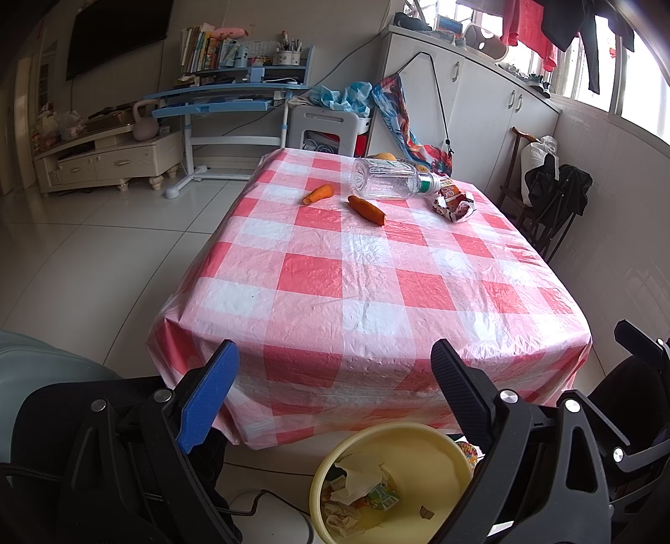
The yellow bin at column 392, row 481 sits 15.3 inches from the camera.
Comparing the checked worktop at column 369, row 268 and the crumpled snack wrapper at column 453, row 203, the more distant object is the crumpled snack wrapper.
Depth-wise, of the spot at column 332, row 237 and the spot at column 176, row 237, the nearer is the spot at column 332, row 237.
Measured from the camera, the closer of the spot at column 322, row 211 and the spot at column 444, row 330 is the spot at column 444, row 330.
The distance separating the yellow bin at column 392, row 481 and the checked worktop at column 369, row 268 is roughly 18.2 inches.
